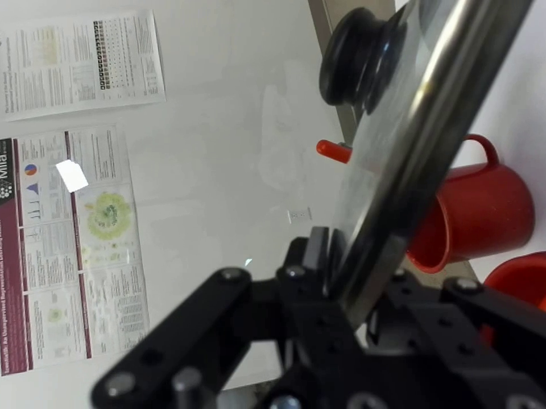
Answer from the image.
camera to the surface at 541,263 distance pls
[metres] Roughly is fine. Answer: 0.3 metres
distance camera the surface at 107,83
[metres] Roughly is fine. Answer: 2.5 metres
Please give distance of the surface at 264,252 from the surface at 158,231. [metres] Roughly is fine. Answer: 0.6 metres
